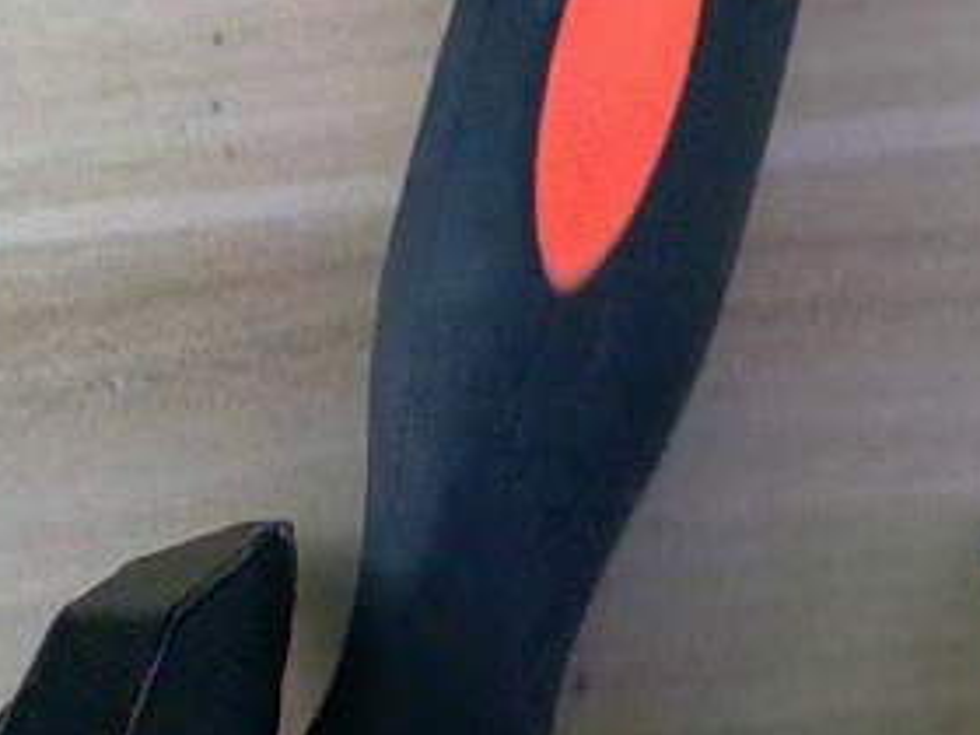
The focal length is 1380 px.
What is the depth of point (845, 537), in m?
0.106
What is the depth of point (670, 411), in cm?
9.5
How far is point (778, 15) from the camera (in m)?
0.097
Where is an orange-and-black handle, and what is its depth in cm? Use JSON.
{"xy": [596, 124], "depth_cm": 9.3}
